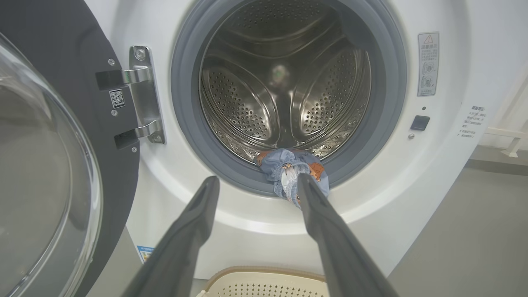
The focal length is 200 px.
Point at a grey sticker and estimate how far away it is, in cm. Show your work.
Pixel: (427, 38)
Endpoints: (428, 33), (428, 95)
Size in the image = 95 - 33 = 62 px
Physical size ~ 8.0 cm
Depth = focal length * physical size / size in the image = 200 * 8.0 / 62 = 25.8 cm
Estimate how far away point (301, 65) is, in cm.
58.0
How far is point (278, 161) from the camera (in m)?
0.367
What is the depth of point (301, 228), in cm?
40.7
